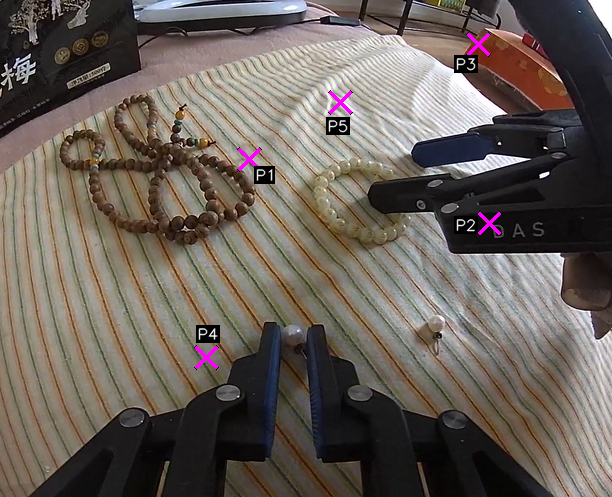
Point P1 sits 17.6 cm from the camera.
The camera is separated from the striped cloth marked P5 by 22.9 cm.
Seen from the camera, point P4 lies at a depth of 11.3 cm.
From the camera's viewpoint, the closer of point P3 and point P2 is point P2.
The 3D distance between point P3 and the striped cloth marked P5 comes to 150.9 cm.
